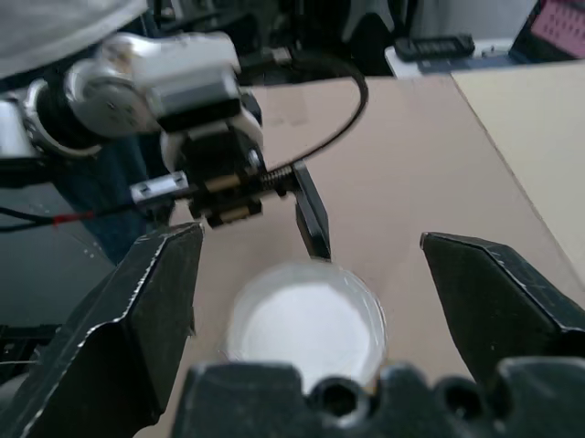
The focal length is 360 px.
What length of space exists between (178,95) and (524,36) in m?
1.04

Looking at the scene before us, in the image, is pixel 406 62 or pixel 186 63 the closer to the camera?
pixel 186 63

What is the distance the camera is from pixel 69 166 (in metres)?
0.32

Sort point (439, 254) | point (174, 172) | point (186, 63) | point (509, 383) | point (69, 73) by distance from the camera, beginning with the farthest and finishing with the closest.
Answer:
1. point (69, 73)
2. point (174, 172)
3. point (186, 63)
4. point (439, 254)
5. point (509, 383)

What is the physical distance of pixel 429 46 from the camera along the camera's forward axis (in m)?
0.94

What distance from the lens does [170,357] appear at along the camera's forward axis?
0.237 ft

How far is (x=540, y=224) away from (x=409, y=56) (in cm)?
71.7

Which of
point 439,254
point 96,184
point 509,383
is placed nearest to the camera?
point 509,383

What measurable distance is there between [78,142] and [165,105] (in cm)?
16.4

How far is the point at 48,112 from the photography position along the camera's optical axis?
0.891 feet

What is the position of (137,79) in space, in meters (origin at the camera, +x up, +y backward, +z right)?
(0.069, -0.177, -0.075)

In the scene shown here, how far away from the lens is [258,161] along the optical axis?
0.21m

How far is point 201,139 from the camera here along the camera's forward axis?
0.20m

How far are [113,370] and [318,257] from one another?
6.40 inches

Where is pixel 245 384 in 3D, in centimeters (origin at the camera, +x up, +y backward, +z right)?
(-2.4, -5.1, -0.6)

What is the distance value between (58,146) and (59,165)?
0.091ft

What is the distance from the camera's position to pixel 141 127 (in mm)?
277

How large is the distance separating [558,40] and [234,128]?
37.38 inches

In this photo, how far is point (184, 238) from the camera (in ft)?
0.28

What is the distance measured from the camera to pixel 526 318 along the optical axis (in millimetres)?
63

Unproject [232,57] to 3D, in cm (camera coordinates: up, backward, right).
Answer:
(8.3, -18.4, -2.9)

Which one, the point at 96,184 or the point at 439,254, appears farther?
the point at 96,184

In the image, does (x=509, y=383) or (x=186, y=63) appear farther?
(x=186, y=63)
